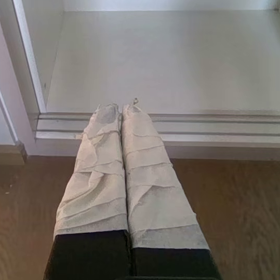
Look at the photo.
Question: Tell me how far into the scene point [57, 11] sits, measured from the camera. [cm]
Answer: About 101.7 cm.

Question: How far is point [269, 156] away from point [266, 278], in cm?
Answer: About 30.4 cm.

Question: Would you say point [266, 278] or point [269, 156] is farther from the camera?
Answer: Point [269, 156].

